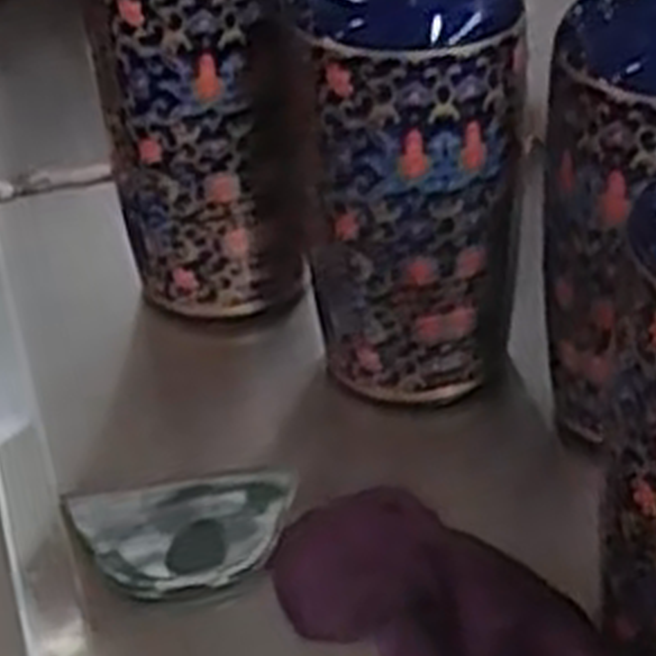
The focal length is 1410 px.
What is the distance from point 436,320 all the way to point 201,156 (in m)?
0.113

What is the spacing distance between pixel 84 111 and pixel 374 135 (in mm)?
448

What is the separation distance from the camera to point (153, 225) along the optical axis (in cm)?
58.1

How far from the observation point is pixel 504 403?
554mm

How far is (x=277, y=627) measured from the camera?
0.471 metres

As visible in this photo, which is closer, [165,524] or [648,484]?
[648,484]

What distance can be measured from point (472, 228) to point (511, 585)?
13.2cm

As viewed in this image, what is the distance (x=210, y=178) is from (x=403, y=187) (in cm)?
10.1

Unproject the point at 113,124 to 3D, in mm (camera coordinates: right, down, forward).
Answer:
(-82, -78, 564)

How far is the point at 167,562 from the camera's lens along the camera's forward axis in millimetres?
483

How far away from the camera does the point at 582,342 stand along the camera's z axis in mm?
504

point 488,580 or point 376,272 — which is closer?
point 488,580

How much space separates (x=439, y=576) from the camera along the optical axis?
0.458 m

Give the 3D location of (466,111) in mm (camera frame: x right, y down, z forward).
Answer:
(47, -73, 481)

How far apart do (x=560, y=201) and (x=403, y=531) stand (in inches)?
4.86

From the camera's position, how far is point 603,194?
1.501 feet

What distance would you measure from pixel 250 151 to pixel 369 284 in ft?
0.264

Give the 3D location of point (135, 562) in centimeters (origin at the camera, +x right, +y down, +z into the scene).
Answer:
(-6.5, 7.9, 48.2)

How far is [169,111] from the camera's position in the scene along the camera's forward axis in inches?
21.52

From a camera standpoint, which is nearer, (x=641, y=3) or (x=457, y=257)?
(x=641, y=3)

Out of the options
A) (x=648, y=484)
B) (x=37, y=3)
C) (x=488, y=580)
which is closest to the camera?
(x=648, y=484)

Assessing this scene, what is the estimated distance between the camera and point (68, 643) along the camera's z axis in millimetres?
687

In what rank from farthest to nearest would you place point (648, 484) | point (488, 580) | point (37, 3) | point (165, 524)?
point (37, 3) > point (165, 524) > point (488, 580) > point (648, 484)
